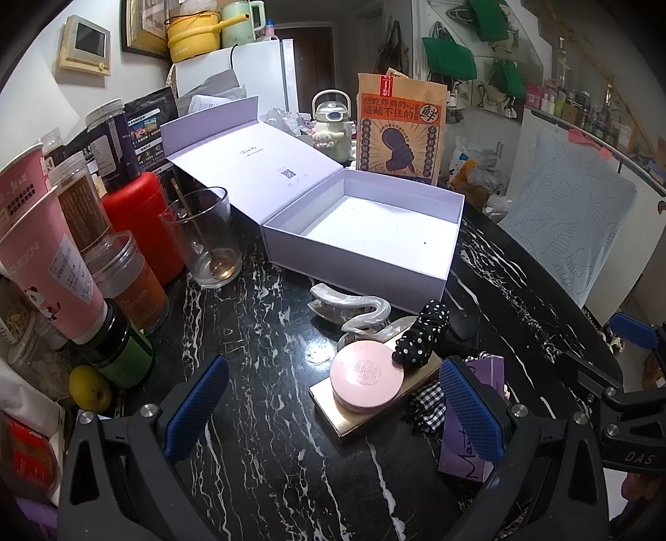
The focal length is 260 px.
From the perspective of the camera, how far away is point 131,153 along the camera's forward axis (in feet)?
0.707

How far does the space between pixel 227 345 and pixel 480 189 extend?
1.967 metres

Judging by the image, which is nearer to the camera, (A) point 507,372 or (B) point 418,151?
(A) point 507,372

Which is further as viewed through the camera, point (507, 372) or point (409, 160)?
point (409, 160)

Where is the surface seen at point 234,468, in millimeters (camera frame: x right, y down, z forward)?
(-80, 153, 157)

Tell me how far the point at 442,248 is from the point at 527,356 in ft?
0.631

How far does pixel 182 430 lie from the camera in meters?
0.062

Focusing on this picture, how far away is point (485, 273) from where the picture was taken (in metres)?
0.305

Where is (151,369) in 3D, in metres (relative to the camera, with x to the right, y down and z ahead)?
(-0.200, 0.098, 0.220)

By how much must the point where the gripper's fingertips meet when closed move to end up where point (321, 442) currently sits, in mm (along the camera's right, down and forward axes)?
(-8, 95, 47)

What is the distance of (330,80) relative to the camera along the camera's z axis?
2.946 meters

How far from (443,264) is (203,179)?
348mm

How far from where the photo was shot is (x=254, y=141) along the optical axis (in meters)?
0.386

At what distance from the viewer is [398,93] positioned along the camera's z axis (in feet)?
1.054

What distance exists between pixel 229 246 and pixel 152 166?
220 mm

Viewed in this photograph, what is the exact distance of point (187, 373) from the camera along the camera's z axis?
0.221 m

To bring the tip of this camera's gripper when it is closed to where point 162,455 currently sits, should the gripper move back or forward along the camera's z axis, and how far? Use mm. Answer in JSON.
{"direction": "back", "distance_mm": 86}

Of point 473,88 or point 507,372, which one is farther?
point 473,88

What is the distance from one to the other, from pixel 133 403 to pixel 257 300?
0.193 metres

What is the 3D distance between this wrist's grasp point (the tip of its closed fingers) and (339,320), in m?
0.111

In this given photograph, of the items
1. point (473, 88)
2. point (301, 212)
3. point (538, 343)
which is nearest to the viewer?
point (538, 343)

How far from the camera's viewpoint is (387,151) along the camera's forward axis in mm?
396

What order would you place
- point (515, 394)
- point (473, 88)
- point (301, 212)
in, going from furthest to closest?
point (473, 88)
point (301, 212)
point (515, 394)

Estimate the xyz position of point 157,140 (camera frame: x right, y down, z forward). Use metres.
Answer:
(-0.282, -0.228, 0.294)

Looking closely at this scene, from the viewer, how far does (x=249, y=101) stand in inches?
15.27

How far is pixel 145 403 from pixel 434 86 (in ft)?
1.889

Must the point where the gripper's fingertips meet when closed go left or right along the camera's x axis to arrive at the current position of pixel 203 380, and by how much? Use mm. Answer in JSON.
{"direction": "left", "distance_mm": 49}
